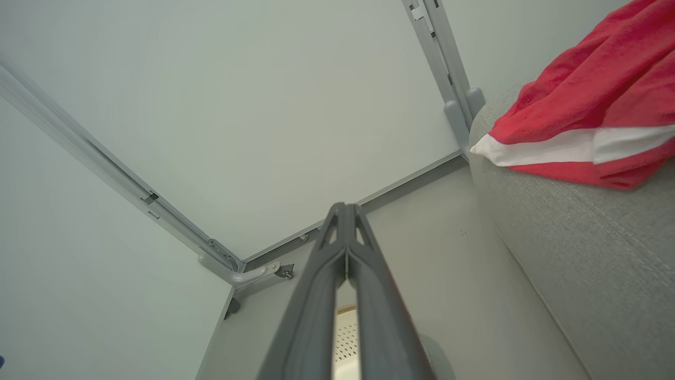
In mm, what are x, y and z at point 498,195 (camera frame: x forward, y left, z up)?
(369, -233, -9)

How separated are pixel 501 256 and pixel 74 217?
1.024 metres

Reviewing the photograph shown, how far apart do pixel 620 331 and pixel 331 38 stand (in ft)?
2.346

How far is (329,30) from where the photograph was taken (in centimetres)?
64.2

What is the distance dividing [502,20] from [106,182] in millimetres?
1149

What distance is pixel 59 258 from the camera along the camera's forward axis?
564mm

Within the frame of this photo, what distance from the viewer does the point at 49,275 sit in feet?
1.753

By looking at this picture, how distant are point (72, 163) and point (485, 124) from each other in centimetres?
98.1

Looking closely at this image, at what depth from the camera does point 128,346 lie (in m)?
0.605

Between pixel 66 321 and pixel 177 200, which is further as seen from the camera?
pixel 177 200

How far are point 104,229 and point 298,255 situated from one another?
0.604 m

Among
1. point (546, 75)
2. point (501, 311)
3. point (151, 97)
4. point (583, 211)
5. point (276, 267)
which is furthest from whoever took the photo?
point (276, 267)

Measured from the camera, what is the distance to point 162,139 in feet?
2.607

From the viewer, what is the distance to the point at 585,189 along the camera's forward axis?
22.7cm

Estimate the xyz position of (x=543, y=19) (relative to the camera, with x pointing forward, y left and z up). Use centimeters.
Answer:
(61.2, -51.3, 42.1)

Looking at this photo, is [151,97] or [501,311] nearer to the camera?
[501,311]

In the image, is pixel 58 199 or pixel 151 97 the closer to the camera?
pixel 58 199

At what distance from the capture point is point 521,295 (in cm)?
48.5

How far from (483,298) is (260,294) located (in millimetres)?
754

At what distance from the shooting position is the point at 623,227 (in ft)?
0.629

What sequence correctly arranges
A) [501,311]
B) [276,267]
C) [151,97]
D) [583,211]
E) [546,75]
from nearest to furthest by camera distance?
[583,211]
[546,75]
[501,311]
[151,97]
[276,267]

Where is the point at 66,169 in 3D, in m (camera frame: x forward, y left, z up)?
(0.650, 0.706, 0.052)

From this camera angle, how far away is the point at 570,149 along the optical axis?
0.255 m
